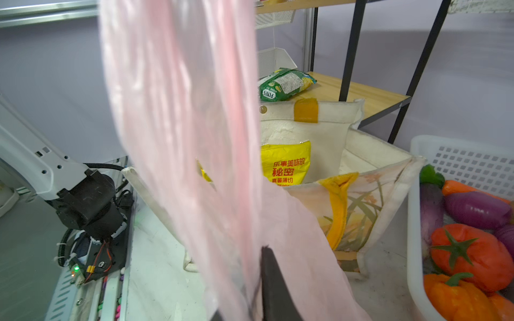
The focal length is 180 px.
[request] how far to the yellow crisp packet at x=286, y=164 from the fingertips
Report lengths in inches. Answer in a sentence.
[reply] The yellow crisp packet at x=286, y=164 is located 7.2 in from the end effector's fingertips.
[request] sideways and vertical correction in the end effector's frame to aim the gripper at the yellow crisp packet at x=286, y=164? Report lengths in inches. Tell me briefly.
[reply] The gripper should go 2.0 in right and 1.7 in down.
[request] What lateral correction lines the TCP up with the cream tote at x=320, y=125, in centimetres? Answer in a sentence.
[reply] The side-to-side move that centers the gripper on the cream tote at x=320, y=125 is 10.9 cm right.
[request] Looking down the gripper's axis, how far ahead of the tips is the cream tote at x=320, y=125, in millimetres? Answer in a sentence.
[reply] The axial distance from the jaws to the cream tote at x=320, y=125 is 214 mm.
